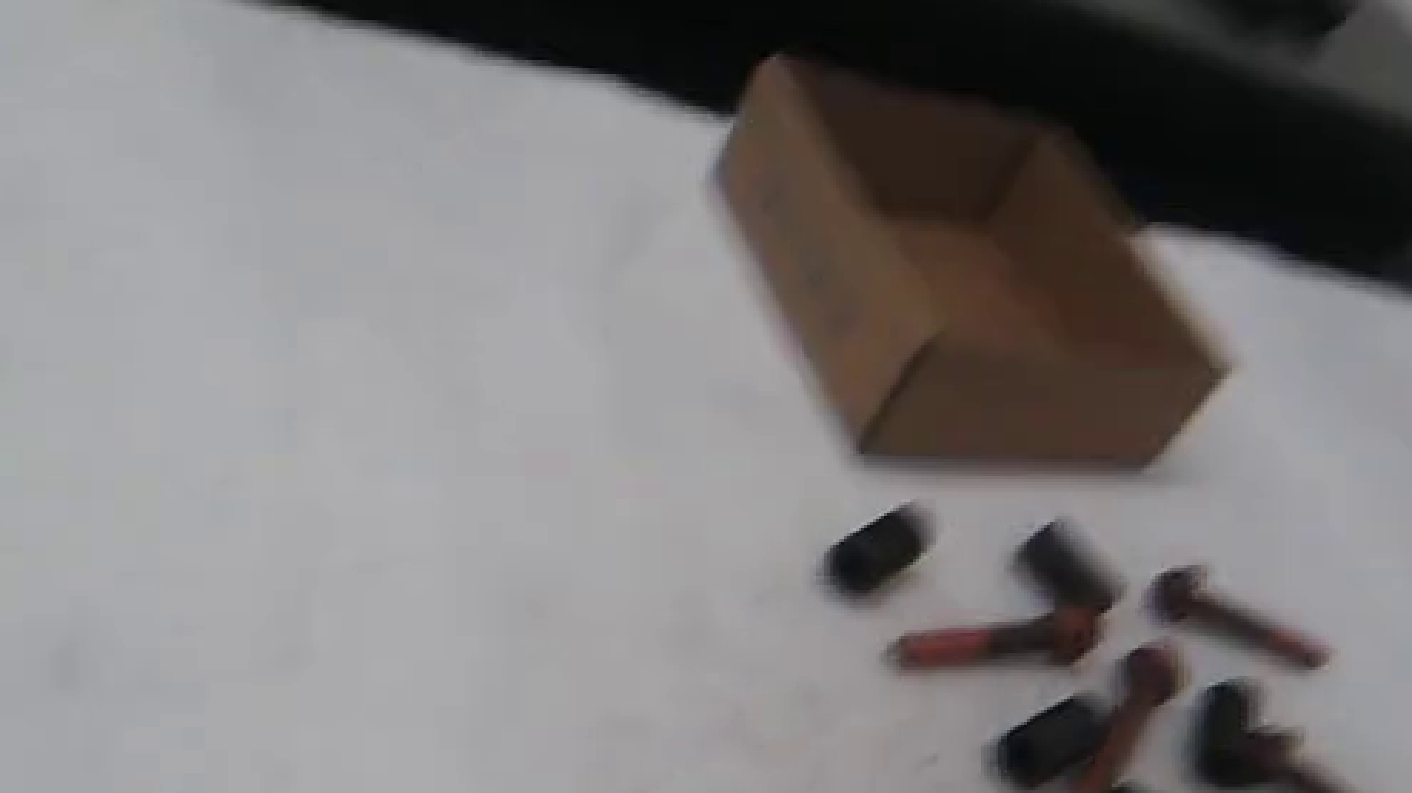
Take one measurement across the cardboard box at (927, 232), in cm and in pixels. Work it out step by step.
Real size ~ 17.7 cm
Edge pixels: (816, 65), (1079, 459)
Apparent size = sqrt((1079 - 816)**2 + (459 - 65)**2) = 474 px
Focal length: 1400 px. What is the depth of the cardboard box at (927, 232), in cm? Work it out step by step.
Depth = focal length * real size / apparent size = 1400 * 17.7 / 474 = 52.3 cm
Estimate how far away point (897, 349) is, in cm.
44.3
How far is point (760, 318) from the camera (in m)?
0.497
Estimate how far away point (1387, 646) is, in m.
0.533
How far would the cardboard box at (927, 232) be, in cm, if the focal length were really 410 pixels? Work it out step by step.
Depth = focal length * real size / apparent size = 410 * 17.7 / 474 = 15.3 cm
